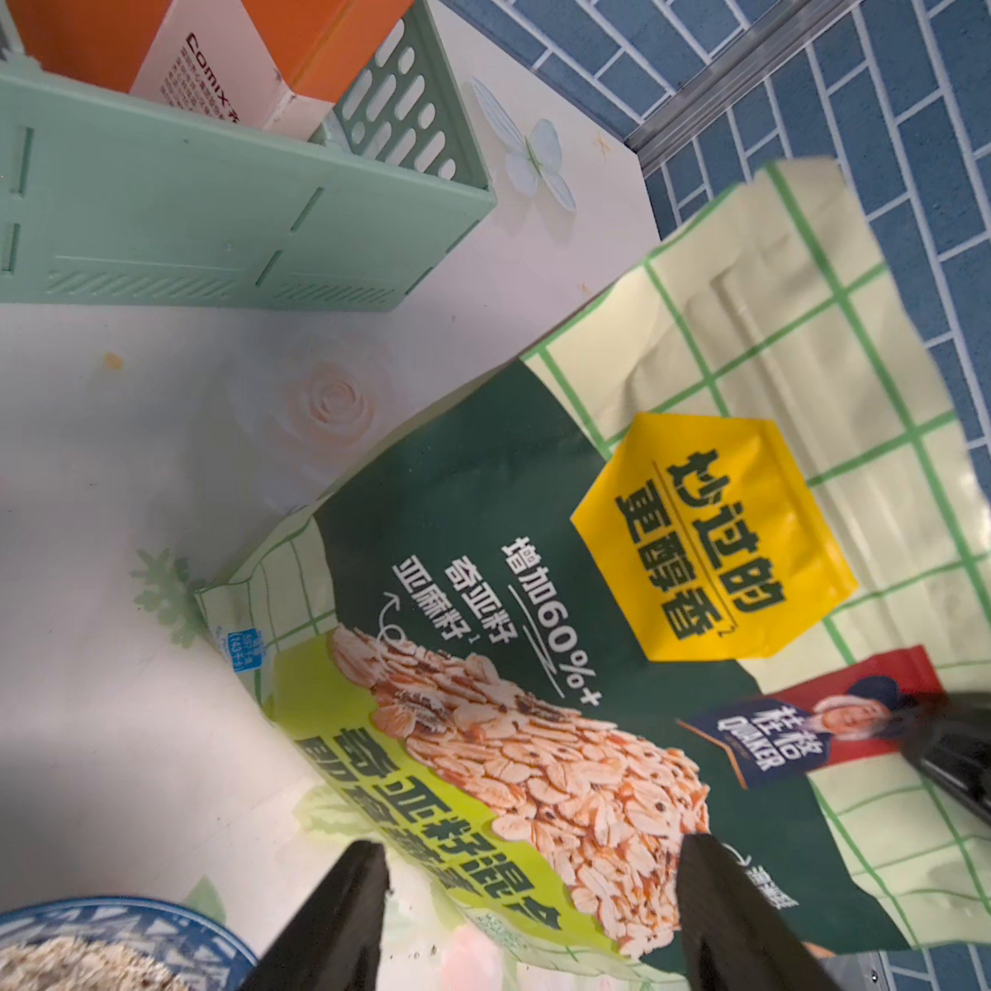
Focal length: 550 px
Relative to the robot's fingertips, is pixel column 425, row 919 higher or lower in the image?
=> lower
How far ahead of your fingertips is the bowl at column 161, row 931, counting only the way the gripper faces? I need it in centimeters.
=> 1.9 cm
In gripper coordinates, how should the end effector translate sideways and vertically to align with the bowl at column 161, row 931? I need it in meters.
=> 0.093 m left and 0.058 m down
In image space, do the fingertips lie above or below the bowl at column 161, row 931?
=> above
